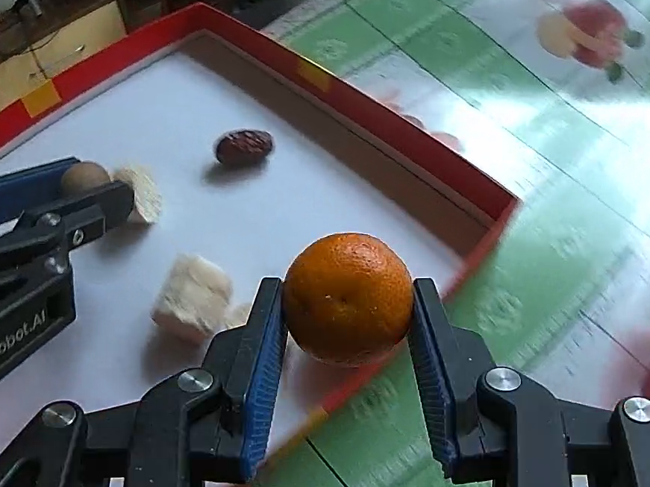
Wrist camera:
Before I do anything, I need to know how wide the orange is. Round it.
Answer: approx. 0.03 meters
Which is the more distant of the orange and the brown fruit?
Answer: the brown fruit
